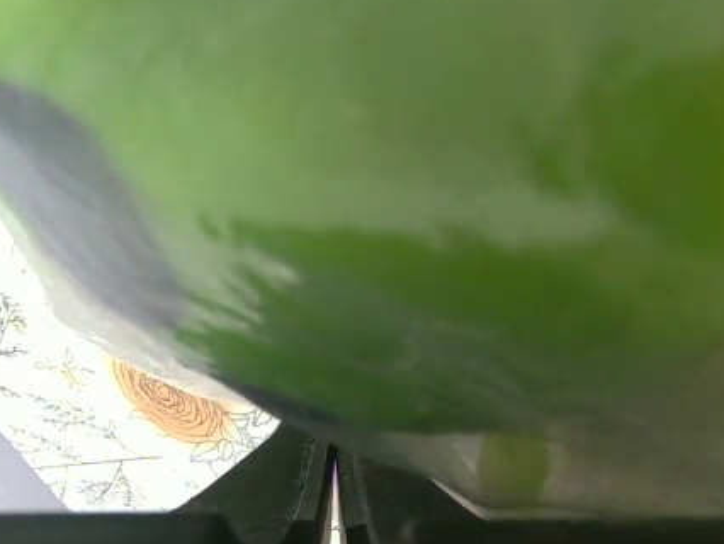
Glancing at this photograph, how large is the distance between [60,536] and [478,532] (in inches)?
0.83

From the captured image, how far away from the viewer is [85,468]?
25.1 centimetres

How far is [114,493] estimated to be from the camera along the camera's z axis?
25.4 centimetres

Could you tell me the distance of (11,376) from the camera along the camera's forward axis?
0.23m

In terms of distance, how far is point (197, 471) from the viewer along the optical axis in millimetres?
216

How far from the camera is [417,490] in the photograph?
3.37 inches

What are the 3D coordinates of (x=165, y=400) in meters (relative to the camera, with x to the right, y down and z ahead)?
(-0.060, 0.039, 0.199)

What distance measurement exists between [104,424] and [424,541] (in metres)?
0.22

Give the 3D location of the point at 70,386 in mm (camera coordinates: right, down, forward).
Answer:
(-99, 39, 220)

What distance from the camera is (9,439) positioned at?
0.880ft

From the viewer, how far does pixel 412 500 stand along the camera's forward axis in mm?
82

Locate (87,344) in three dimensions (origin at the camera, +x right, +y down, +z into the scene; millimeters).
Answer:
(-84, 22, 200)

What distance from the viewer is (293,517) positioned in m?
0.08

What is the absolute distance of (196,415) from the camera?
0.647ft
